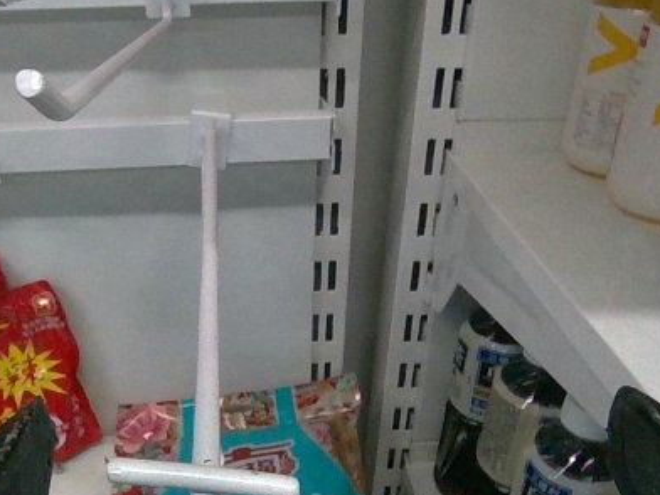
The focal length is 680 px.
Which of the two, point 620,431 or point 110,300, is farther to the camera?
point 110,300

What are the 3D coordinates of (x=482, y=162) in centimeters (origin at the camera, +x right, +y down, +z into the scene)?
(10.3, -5.8, 48.0)

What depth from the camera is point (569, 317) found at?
0.315 metres

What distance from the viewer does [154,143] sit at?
422mm

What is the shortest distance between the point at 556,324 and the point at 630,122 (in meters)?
0.132

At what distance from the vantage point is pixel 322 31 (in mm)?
452

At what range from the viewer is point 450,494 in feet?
1.907

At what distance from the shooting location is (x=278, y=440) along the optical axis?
0.506 m

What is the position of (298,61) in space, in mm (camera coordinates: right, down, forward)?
(-21, -121, 447)

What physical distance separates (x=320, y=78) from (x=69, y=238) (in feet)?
0.679

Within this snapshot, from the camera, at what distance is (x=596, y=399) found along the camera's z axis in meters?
0.295

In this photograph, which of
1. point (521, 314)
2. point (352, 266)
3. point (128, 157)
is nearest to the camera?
point (521, 314)

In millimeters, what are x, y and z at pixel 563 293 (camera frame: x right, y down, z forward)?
(107, 22, 323)

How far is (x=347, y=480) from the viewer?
0.476 m

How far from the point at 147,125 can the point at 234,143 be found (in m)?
0.056

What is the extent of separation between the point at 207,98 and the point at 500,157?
20.5 cm

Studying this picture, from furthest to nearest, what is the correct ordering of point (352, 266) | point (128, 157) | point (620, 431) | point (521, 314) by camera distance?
point (352, 266) > point (128, 157) > point (521, 314) > point (620, 431)

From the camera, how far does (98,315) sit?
1.637 ft

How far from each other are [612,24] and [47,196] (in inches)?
14.43

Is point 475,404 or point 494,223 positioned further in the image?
point 475,404

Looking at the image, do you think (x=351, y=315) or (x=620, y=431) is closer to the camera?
(x=620, y=431)

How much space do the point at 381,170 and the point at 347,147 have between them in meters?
0.044

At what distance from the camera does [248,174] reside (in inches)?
18.83
